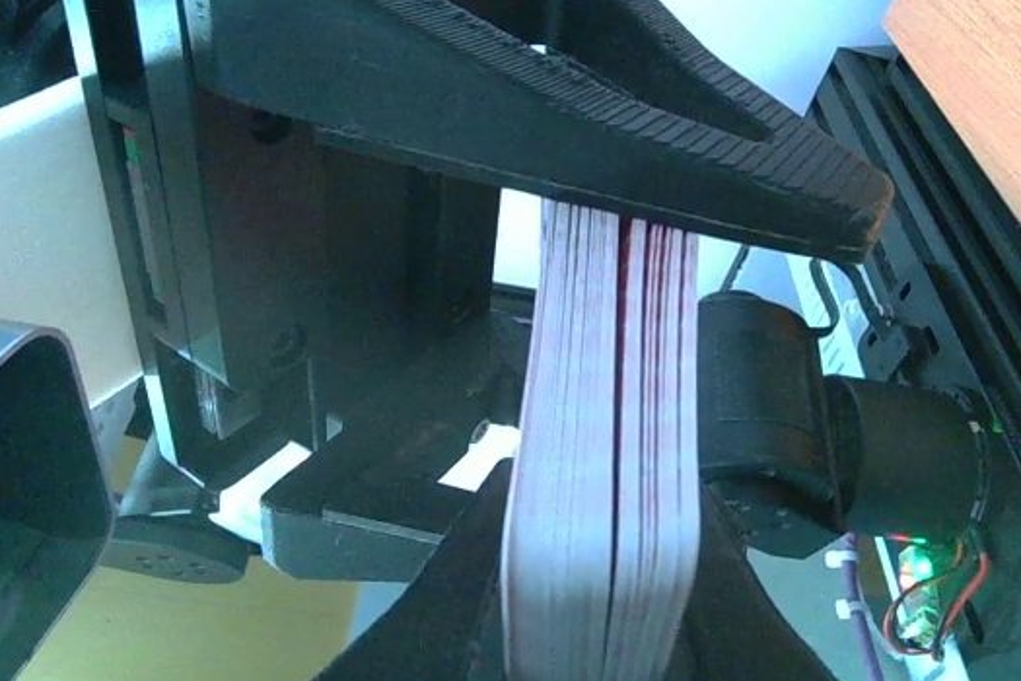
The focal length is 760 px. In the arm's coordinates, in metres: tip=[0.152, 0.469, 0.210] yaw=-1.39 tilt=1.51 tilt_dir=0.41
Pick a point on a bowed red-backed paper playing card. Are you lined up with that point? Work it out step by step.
Bowed red-backed paper playing card: pixel (601, 514)
Spot straight below the gripper: (596, 502)
Error right in the image ≈ 0.033 m
Error up in the image ≈ -0.021 m
Image right, in the arm's axes = (cos(yaw), sin(yaw)) = (cos(-1.39), sin(-1.39)) = (0.180, -0.984)
Image up, in the arm's axes = (-sin(yaw), cos(yaw)) = (0.984, 0.180)
Move = error right × image right + error up × image up = 0.033 × (0.180, -0.984) + (-0.021) × (0.984, 0.180) = (-0.015, -0.036) m
New position = tip + move = (0.152, 0.469) + (-0.015, -0.036) = (0.137, 0.433) m
Length of the move = √((-0.015)² + (-0.036)²) = 0.039 m
Lined up (within 0.02 m)? 0.039 ≥ 0.02, so no
